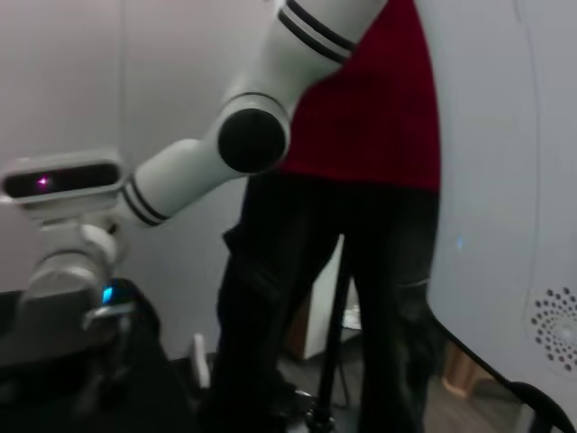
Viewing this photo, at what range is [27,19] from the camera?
725mm

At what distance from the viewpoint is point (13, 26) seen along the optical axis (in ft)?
2.360

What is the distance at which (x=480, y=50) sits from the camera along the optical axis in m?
0.306

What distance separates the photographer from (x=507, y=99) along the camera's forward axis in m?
0.294

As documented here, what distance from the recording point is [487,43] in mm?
302

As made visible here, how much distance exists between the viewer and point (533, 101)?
28.1 cm

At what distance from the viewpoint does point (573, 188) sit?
0.266 m

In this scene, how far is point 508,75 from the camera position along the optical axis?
292mm

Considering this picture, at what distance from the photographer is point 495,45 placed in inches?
11.71

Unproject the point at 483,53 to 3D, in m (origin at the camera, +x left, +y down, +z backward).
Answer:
(-0.110, -0.091, -0.305)
